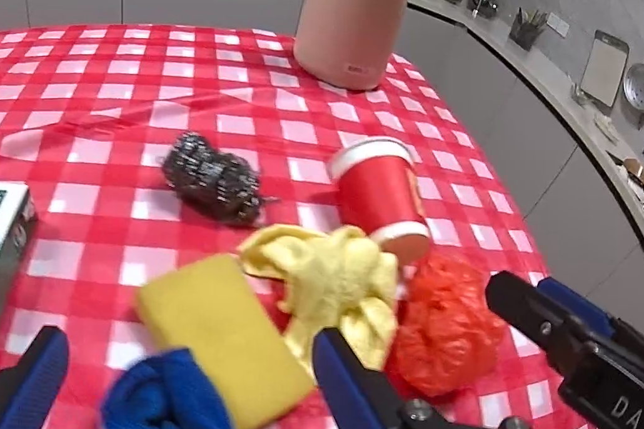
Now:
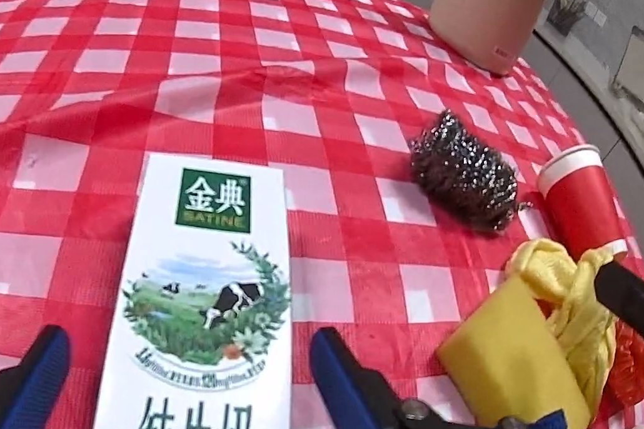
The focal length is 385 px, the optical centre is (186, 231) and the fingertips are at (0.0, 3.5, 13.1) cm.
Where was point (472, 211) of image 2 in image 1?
[214, 206]
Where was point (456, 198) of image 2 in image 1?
[199, 197]
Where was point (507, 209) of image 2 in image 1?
[243, 201]
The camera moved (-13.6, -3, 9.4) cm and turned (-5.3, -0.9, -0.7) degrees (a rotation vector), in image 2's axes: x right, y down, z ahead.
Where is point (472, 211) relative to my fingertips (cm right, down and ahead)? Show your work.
Match in image 1: (214, 206)
Lens distortion: too large to triangulate
Estimated depth ≈ 16.9 cm
Right of the camera ≈ 15.8 cm
Down from the camera ≈ -1.2 cm
Offset = (right, down, depth) − fingertips = (15.8, -1.2, 16.9) − (0.0, 3.5, 13.1) = (15.8, -4.7, 3.8) cm
Between the fingers? no
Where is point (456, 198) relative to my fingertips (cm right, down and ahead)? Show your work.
Match in image 1: (199, 197)
Lens distortion: too large to triangulate
Estimated depth ≈ 17.1 cm
Right of the camera ≈ 14.7 cm
Down from the camera ≈ -1.8 cm
Offset = (right, down, depth) − fingertips = (14.7, -1.8, 17.1) − (0.0, 3.5, 13.1) = (14.7, -5.3, 4.0) cm
Between the fingers? no
